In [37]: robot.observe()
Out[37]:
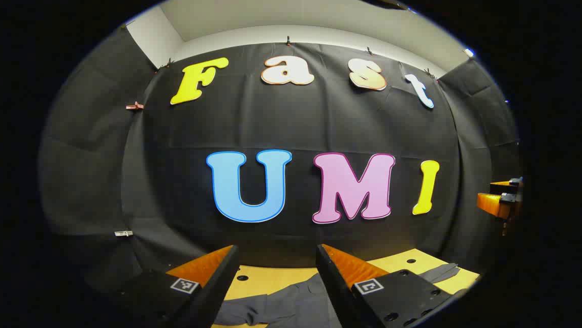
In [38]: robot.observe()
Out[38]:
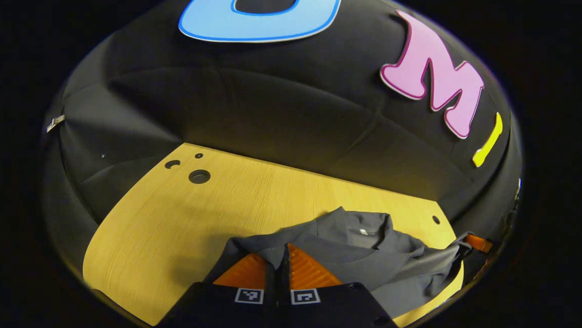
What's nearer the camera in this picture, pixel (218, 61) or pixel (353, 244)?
Pixel (218, 61).

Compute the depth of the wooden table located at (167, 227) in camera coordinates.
8.0 inches.

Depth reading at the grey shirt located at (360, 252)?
9.2 inches.

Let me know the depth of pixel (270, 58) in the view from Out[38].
8.7 inches.

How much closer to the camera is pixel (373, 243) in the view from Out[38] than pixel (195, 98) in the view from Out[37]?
12.1 inches.

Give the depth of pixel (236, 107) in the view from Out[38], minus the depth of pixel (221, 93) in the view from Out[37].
-11.5 inches.

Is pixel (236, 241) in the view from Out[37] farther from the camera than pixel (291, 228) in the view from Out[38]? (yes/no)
Yes.

